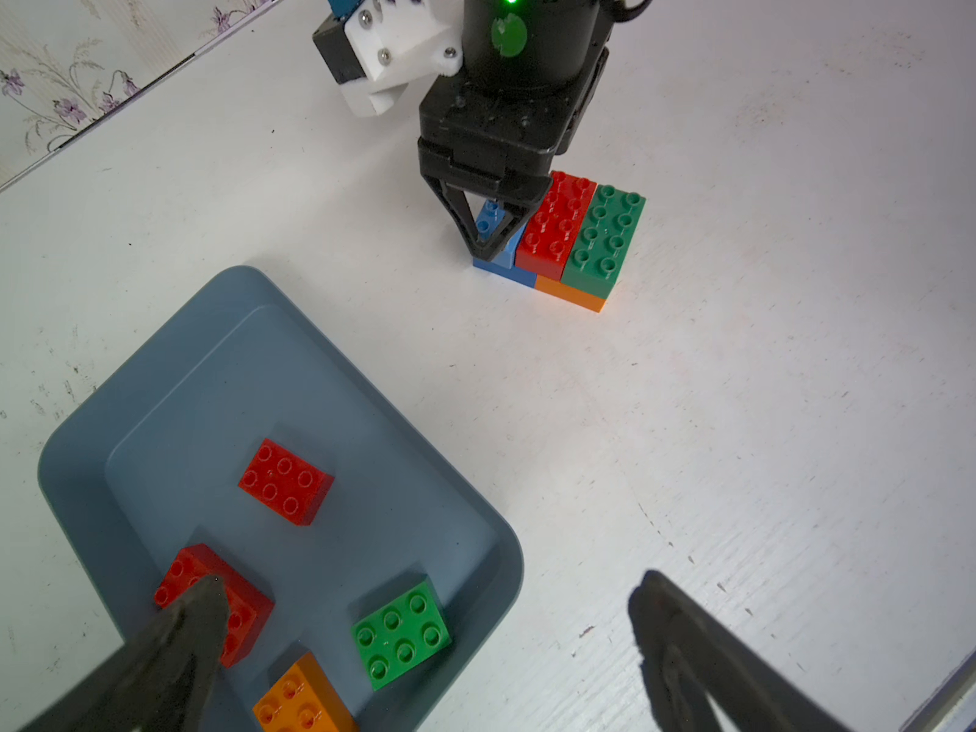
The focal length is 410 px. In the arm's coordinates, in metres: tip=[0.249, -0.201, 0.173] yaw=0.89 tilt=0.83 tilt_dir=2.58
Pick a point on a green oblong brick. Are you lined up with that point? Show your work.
Green oblong brick: pixel (599, 250)
Going straight down, the gripper lands at: (470, 548)
Error right in the picture ~ 0.090 m
Error up in the picture ~ 0.163 m
Picture right, in the arm's axes = (cos(yaw), sin(yaw)) = (cos(0.89), sin(0.89)) = (0.629, 0.777)
Picture up, in the arm's axes = (-sin(yaw), cos(yaw)) = (-0.777, 0.629)
Move = error right * picture right + error up * picture up = 0.090 * (0.629, 0.777) + 0.163 * (-0.777, 0.629) = (-0.070, 0.172) m
Target = tip + move = (0.249, -0.201) + (-0.070, 0.172) = (0.179, -0.029) m
Distance to move = sqrt((-0.070)**2 + 0.172**2) = 0.186 m
Lined up (within 0.02 m)? 0.186 >= 0.02, so no
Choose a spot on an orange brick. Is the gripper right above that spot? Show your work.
Orange brick: pixel (546, 285)
Going straight down, the gripper lands at: (470, 548)
Error right in the picture ~ 0.060 m
Error up in the picture ~ 0.158 m
Picture right, in the arm's axes = (cos(yaw), sin(yaw)) = (cos(0.89), sin(0.89)) = (0.629, 0.777)
Picture up, in the arm's axes = (-sin(yaw), cos(yaw)) = (-0.777, 0.629)
Move = error right * picture right + error up * picture up = 0.060 * (0.629, 0.777) + 0.158 * (-0.777, 0.629) = (-0.085, 0.146) m
Target = tip + move = (0.249, -0.201) + (-0.085, 0.146) = (0.164, -0.055) m
Distance to move = sqrt((-0.085)**2 + 0.146**2) = 0.169 m
Lined up (within 0.02 m)? 0.169 >= 0.02, so no
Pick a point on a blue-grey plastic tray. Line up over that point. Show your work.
Blue-grey plastic tray: pixel (238, 374)
Going straight down, the gripper lands at: (470, 548)
Error right in the picture ~ -0.168 m
Error up in the picture ~ 0.112 m
Picture right, in the arm's axes = (cos(yaw), sin(yaw)) = (cos(0.89), sin(0.89)) = (0.629, 0.777)
Picture up, in the arm's axes = (-sin(yaw), cos(yaw)) = (-0.777, 0.629)
Move = error right * picture right + error up * picture up = -0.168 * (0.629, 0.777) + 0.112 * (-0.777, 0.629) = (-0.193, -0.060) m
Target = tip + move = (0.249, -0.201) + (-0.193, -0.060) = (0.056, -0.261) m
Distance to move = sqrt((-0.193)**2 + (-0.060)**2) = 0.202 m
Lined up already (within 0.02 m)? 0.202 >= 0.02, so no
